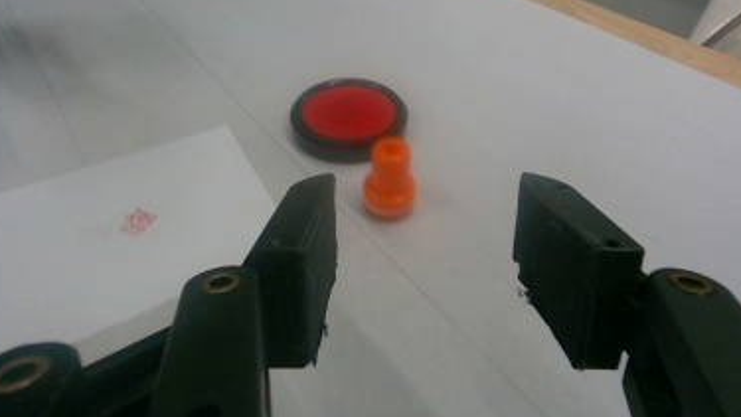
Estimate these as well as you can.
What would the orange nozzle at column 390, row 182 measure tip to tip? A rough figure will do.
I make the orange nozzle at column 390, row 182 about 4 cm.
